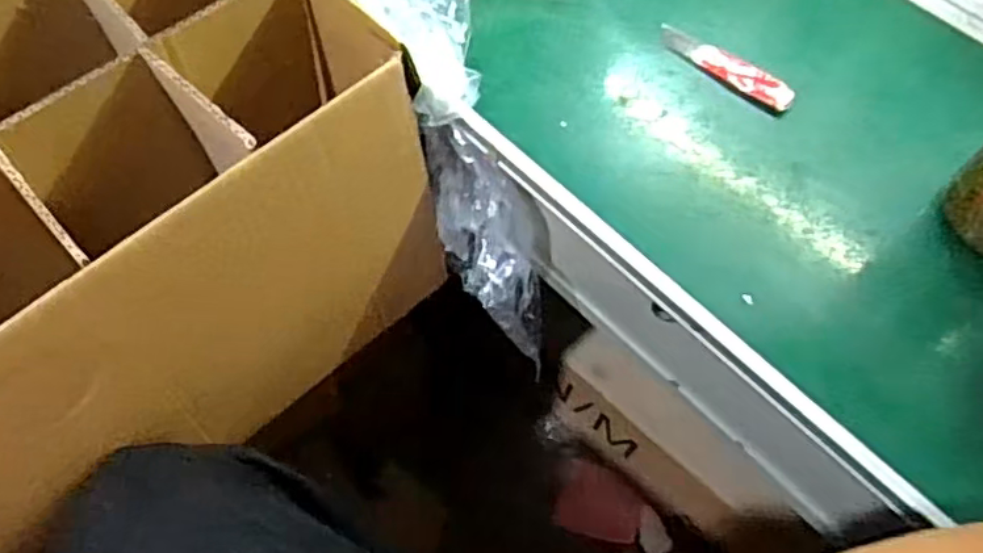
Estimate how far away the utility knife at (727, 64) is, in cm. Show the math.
Opposite edges: (661, 34), (792, 105)
True size across the view ≈ 10.8 cm
Apparent size = √((792 − 661)² + (105 − 34)²) = 149 px
Focal length ≈ 770 px
Depth = focal length × true size ÷ apparent size = 770 × 10.8 ÷ 149 = 55.8 cm
